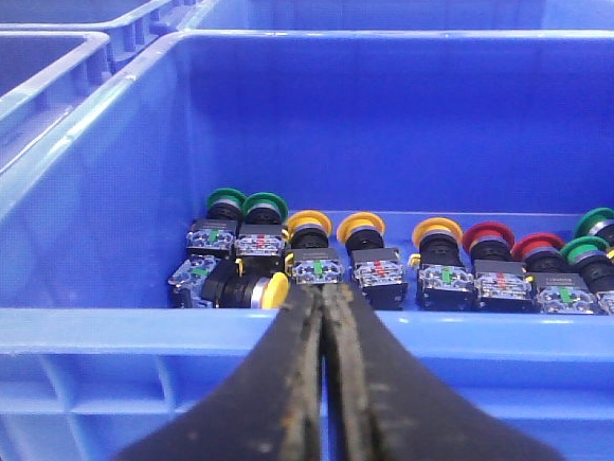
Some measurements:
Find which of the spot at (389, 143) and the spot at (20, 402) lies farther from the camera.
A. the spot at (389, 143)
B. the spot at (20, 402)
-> A
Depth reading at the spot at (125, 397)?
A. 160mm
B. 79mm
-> A
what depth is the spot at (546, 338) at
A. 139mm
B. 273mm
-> A
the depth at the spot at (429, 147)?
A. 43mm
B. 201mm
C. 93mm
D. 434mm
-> D
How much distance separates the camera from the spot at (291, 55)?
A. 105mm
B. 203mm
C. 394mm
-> C
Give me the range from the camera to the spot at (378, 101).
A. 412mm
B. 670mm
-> A
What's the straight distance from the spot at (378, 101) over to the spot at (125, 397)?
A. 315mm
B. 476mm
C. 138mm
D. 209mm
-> A
